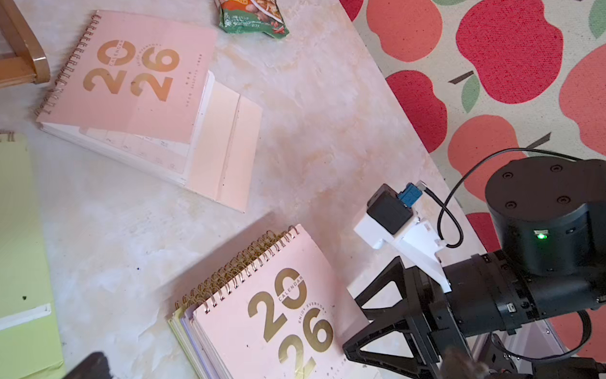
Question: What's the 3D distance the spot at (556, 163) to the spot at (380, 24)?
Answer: 0.591 metres

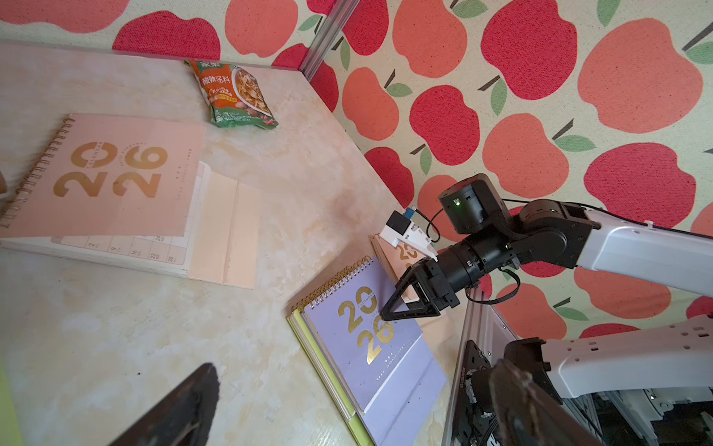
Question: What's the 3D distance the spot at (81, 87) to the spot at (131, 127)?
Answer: 0.099 metres

